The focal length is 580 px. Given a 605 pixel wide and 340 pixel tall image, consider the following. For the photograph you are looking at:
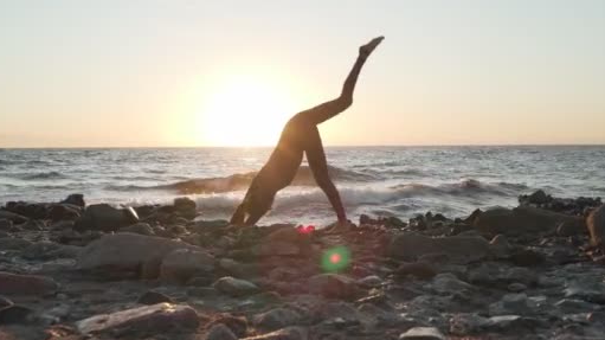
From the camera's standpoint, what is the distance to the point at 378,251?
17.8ft

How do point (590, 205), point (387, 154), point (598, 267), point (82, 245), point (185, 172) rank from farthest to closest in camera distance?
point (387, 154)
point (185, 172)
point (590, 205)
point (82, 245)
point (598, 267)

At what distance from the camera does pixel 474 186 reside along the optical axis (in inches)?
797

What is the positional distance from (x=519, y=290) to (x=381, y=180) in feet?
75.2

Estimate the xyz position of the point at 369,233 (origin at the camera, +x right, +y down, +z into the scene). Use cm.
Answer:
(77, 73, 666)

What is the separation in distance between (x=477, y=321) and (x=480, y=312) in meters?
0.32

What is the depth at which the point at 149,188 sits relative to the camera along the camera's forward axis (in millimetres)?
21840

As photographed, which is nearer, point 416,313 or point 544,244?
point 416,313

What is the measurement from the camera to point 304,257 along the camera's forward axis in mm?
5049

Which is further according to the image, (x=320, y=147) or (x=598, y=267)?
(x=320, y=147)

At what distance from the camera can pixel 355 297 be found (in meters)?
3.44

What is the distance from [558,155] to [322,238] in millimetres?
65598

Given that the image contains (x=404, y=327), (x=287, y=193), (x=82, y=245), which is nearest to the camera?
(x=404, y=327)

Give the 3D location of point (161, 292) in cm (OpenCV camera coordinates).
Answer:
(-90, 78, 369)

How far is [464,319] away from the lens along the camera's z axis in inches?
119

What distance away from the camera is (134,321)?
272 cm

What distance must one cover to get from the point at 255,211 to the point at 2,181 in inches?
772

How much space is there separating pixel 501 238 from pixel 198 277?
120 inches

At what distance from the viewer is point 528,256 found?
16.0 feet

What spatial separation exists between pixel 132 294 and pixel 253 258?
1.41 meters

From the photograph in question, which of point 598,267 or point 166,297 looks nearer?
point 166,297

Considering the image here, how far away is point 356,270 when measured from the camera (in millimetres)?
4374

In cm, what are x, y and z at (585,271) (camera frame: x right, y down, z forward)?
(218, 79, 454)
